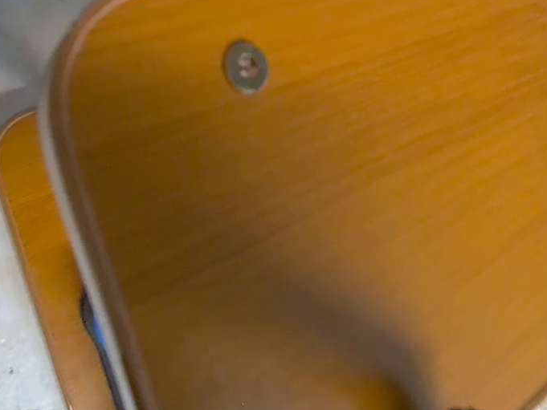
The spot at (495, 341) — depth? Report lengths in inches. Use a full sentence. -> In this image, the depth of the spot at (495, 341) is roughly 4.4in.
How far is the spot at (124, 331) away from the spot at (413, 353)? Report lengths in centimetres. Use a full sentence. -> The vector from the spot at (124, 331) to the spot at (413, 353) has a length of 5.2cm.
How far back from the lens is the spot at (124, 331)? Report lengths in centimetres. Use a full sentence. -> Measured from the camera, the spot at (124, 331) is 7.4cm away.
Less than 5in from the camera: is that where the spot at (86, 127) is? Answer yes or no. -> yes
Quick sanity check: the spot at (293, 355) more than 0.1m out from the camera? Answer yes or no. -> no
